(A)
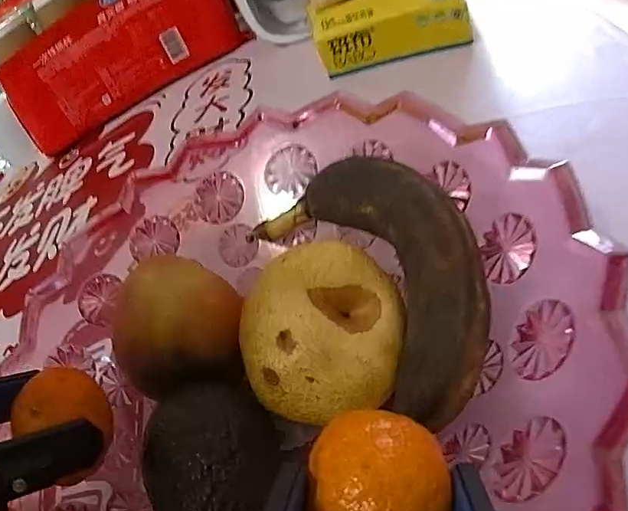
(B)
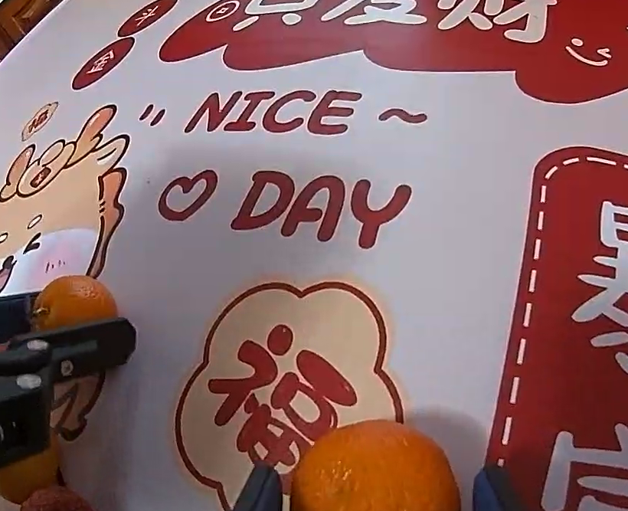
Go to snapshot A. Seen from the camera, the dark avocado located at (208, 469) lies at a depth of 143 millimeters.
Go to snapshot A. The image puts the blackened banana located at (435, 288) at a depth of 162 millimeters.
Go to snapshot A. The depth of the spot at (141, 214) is 252 millimeters.
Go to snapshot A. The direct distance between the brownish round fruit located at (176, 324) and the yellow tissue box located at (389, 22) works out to 309 millimeters.
